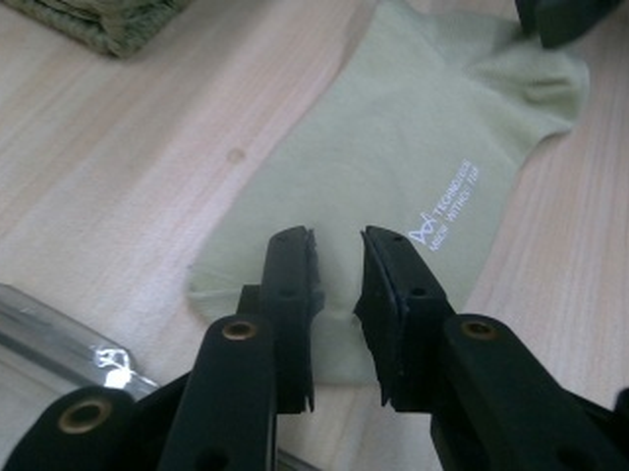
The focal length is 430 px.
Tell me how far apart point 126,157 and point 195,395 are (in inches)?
3.76

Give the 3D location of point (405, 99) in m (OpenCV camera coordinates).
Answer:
(0.034, -0.051, 0.162)

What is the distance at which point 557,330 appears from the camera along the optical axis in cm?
13.6

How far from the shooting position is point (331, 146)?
0.475 ft

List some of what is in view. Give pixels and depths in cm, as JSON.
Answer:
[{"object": "sock", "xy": [390, 156], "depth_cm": 14.7}]

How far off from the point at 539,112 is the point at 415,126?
0.187 feet

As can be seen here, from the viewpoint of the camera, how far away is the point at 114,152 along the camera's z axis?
0.128 metres

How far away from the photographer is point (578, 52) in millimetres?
207

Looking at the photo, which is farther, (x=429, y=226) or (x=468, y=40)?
(x=468, y=40)

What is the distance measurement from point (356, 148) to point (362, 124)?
1.1 cm

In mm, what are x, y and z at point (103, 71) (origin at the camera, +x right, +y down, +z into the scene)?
(-71, -55, 140)

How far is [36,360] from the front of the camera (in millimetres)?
97

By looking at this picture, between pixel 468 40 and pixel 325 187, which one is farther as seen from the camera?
pixel 468 40

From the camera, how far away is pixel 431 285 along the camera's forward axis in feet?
0.254

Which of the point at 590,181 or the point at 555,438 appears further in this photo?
the point at 590,181

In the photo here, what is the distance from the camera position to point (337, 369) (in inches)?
4.13

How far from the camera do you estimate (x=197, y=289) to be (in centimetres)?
11.5
